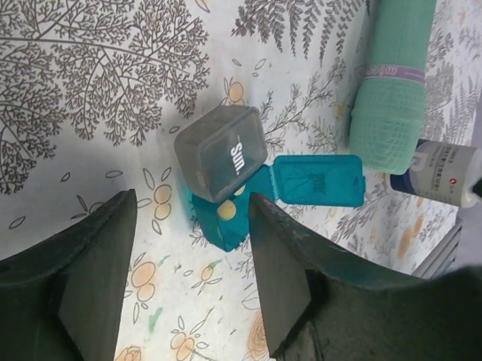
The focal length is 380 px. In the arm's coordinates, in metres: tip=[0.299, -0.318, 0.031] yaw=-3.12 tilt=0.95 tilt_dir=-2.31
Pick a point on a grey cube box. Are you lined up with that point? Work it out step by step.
Grey cube box: at (219, 153)
Spot straight below the gripper: (157, 187)
Gap right in the image ≈ 0.014 m
Gap up in the image ≈ 0.018 m
Image right, in the arm's axes = (cos(yaw), sin(yaw)) = (cos(-3.12), sin(-3.12)) = (-1.000, -0.022)
Image up, in the arm's axes = (-sin(yaw), cos(yaw)) = (0.022, -1.000)
Move = gap right * image right + gap up * image up = 0.014 * (-1.000, -0.022) + 0.018 * (0.022, -1.000) = (-0.014, -0.018) m
New position = tip + move = (0.299, -0.318) + (-0.014, -0.018) = (0.285, -0.336) m
Length of the move = sqrt((-0.014)^2 + (-0.018)^2) = 0.023 m
Lined up (within 0.02 m)? 0.023 >= 0.02, so no
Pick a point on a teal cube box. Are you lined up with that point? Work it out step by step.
Teal cube box: at (236, 224)
Spot straight below the gripper: (157, 187)
Gap right in the image ≈ 0.028 m
Gap up in the image ≈ -0.019 m
Image right, in the arm's axes = (cos(yaw), sin(yaw)) = (cos(-3.12), sin(-3.12)) = (-1.000, -0.022)
Image up, in the arm's axes = (-sin(yaw), cos(yaw)) = (0.022, -1.000)
Move = gap right * image right + gap up * image up = 0.028 * (-1.000, -0.022) + (-0.019) * (0.022, -1.000) = (-0.028, 0.018) m
New position = tip + move = (0.299, -0.318) + (-0.028, 0.018) = (0.271, -0.300) m
Length of the move = sqrt((-0.028)^2 + 0.018^2) = 0.033 m
Lined up (within 0.02 m)? 0.033 >= 0.02, so no
